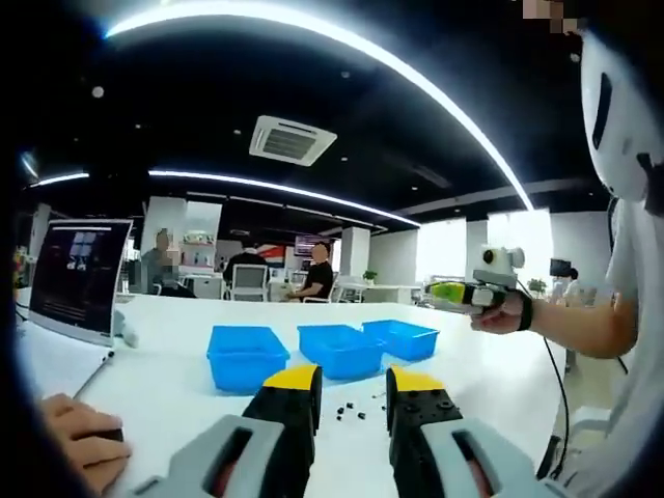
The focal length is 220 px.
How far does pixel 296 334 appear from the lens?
0.57 meters

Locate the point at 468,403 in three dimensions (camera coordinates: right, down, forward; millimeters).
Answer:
(172, 192, 234)

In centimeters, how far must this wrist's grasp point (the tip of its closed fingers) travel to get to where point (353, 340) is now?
35.4

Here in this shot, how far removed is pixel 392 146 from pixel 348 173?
1.03 m

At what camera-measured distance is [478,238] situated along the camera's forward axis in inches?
162.04

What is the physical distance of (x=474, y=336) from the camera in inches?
23.54

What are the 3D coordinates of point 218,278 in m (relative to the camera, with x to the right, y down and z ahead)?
(-1.830, 0.142, 2.713)

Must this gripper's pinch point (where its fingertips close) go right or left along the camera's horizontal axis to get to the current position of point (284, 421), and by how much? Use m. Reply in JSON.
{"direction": "left", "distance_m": 0.019}

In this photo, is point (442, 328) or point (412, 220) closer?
point (442, 328)

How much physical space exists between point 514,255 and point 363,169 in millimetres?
3353

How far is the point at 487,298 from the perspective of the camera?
25.7 cm

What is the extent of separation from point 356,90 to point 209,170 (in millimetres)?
2838

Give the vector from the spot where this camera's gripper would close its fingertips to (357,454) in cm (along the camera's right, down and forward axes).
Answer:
(1.2, 12.7, 2.8)

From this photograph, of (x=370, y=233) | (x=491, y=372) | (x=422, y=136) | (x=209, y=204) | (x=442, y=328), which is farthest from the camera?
(x=370, y=233)

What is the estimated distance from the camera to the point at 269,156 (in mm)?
2555

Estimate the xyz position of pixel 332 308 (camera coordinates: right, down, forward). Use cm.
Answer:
(-7.6, 20.1, 108.2)

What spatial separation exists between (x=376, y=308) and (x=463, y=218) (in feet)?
13.86

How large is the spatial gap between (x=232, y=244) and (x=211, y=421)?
202.17 inches

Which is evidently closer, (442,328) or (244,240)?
(442,328)

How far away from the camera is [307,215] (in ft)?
17.27

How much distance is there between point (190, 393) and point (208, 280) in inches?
117.53

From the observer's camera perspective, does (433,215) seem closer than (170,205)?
No

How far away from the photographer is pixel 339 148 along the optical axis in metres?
2.70

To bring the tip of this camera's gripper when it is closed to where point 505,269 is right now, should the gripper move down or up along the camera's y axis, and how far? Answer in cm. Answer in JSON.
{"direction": "up", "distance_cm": 4.9}

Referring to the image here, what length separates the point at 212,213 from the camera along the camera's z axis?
11.350 ft

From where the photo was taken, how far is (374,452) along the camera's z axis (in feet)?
0.51

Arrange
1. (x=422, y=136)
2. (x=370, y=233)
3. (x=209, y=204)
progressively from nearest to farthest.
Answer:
(x=422, y=136), (x=209, y=204), (x=370, y=233)
